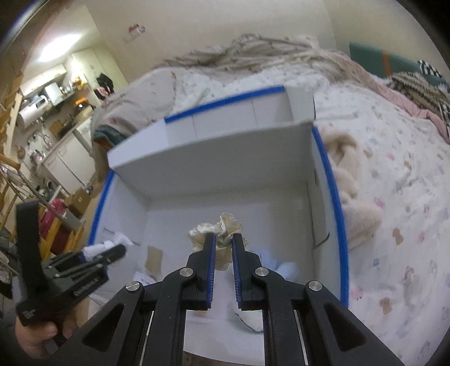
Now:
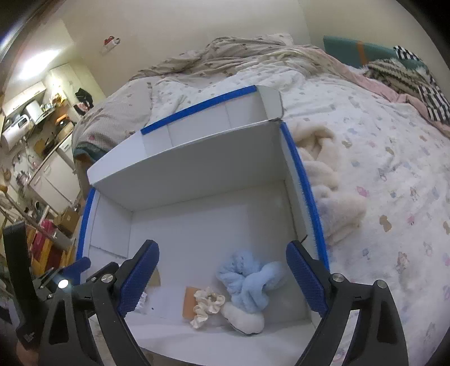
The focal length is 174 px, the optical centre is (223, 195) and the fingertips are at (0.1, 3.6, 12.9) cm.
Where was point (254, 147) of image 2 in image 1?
[283, 146]
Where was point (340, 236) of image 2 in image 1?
[354, 244]
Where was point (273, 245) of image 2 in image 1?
[291, 246]
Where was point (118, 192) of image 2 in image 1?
[137, 178]
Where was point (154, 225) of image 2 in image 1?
[173, 214]
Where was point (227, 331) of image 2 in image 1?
[235, 327]
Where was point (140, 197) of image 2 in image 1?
[161, 185]
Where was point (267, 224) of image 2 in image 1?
[287, 224]
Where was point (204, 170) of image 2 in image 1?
[230, 164]
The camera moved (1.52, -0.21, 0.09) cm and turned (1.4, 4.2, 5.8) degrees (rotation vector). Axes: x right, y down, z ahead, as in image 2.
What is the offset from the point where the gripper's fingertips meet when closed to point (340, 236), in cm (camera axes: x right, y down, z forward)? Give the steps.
Match in image 1: (354, 244)
Lens distortion: too large to triangulate
Depth ≈ 20.3 cm
Right of the camera ≈ 16.7 cm
Down from the camera ≈ 5.9 cm
Offset = (right, down, depth) − fingertips = (16.7, 5.9, 20.3) − (0.1, 3.6, 12.9) = (16.6, 2.3, 7.4) cm
Is that point where the fingertips would close? no
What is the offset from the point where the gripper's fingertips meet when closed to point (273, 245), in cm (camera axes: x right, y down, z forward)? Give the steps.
Match in image 1: (291, 246)
Lens distortion: small
With the camera's turn undone = (291, 246) rotated by (-1.4, -4.2, -5.8) degrees = (282, 243)
Shift in x = 282 − 273 = 9 px, too small to triangulate
Depth ≈ 22.9 cm
Right of the camera ≈ 7.0 cm
Down from the camera ≈ 7.0 cm
Offset = (right, down, depth) − fingertips = (7.0, 7.0, 22.9) − (0.1, 3.6, 12.9) = (6.9, 3.4, 10.0) cm
Is that point where the fingertips would close? no
